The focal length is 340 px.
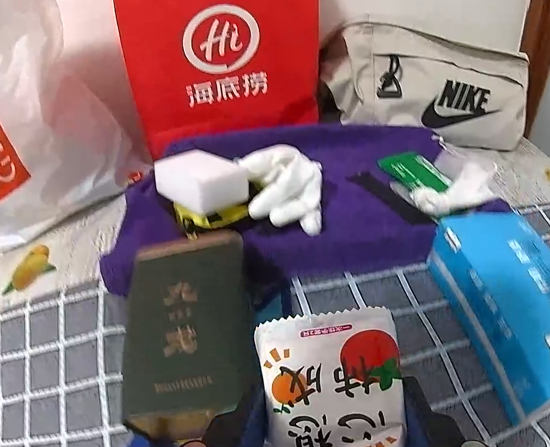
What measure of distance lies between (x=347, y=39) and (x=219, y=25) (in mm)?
170

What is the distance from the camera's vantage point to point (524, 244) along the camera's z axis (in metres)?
0.204

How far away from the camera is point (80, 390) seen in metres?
0.206

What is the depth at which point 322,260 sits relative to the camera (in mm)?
258

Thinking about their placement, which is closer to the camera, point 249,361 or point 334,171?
point 249,361

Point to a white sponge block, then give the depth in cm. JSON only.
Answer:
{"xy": [203, 181], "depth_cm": 26.3}

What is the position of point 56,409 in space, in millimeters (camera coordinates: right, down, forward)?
(-179, 127, 195)

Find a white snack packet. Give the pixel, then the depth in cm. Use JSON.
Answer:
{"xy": [333, 391], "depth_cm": 9.4}

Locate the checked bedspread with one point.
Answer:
[30, 402]

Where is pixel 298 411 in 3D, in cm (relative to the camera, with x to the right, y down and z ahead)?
(0.6, 5.7, 9.3)

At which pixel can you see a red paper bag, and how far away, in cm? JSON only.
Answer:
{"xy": [223, 60], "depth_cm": 36.5}

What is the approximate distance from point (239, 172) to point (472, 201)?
0.215 metres

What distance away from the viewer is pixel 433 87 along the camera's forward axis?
1.296ft

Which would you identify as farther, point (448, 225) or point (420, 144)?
point (420, 144)

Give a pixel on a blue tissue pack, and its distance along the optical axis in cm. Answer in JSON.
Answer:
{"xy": [515, 308], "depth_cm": 16.8}

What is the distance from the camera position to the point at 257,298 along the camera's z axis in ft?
0.842

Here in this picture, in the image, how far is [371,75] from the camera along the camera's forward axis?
1.354 feet

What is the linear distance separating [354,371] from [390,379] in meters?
0.012

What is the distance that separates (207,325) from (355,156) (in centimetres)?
29.8

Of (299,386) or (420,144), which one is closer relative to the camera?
(299,386)

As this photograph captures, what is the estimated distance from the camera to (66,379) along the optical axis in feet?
0.696

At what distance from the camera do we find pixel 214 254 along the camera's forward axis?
8.46 inches

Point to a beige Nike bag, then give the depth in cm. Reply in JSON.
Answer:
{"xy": [437, 88], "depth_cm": 39.5}
